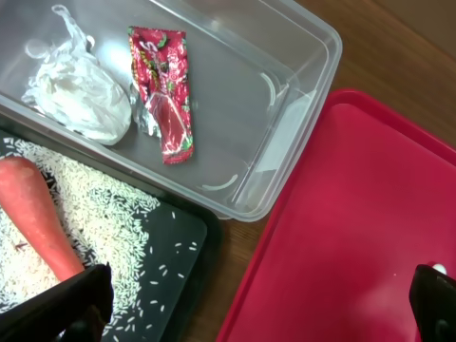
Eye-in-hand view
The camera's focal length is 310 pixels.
Could you work out the full three-part move from my fingertips to the crumpled white tissue, in inches?

Left 6.2 in / up 0.8 in / forward 7.6 in.

Which direction along each gripper axis, and how far, to get the fingertips on the red snack wrapper, in inches?

Left 3.9 in / up 0.4 in / forward 9.5 in.

Which way, and how far, should the hand shift sideways to be centered on the black tray near (173, 241), in inches?

Left 3.5 in.

The orange carrot on the left side of the tool? Reply YES or NO.

YES.

What is the current distance between the fingertips and the red serving tray near (368, 209), in inches?

12.0 in.

Could you estimate how far the black tray near (173, 241) is from the camera, in inches?

12.1 in.

Looking down the gripper's axis, how far ahead of the tips is the orange carrot, in inches?

5.6 in.

